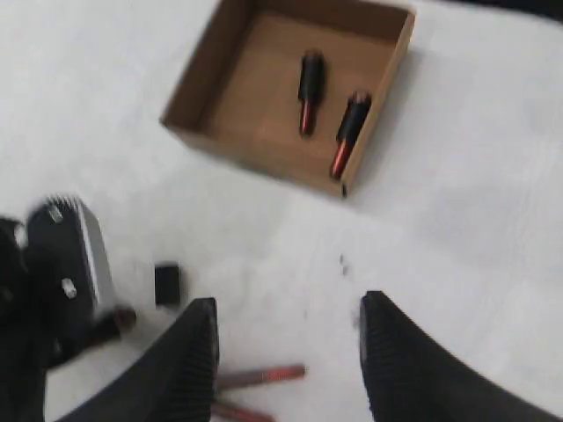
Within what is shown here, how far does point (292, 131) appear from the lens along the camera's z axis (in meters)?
0.309

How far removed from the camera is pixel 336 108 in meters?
0.306

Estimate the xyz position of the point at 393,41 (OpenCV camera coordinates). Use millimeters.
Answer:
(77, -106, 305)

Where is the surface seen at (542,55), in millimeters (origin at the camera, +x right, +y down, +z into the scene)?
(172, -91, 288)

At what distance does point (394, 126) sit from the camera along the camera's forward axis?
296mm

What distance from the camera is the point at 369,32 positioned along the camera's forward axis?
0.307 m

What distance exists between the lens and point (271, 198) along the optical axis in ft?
0.989

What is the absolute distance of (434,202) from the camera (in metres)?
0.286

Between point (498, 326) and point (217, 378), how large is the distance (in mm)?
237

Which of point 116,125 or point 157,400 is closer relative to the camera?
point 157,400

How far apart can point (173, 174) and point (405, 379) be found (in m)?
0.261

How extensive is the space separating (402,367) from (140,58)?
311 millimetres

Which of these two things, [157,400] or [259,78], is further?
[259,78]

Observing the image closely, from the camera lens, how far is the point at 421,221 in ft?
0.936

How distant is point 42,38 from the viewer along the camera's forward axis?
0.342m

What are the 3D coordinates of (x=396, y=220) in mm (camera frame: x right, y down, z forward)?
(75, 19, 288)

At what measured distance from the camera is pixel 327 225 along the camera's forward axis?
0.294 meters

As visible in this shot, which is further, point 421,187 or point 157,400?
point 421,187

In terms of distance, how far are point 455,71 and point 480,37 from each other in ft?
0.096

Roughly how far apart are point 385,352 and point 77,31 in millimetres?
348

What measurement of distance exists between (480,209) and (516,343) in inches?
3.33
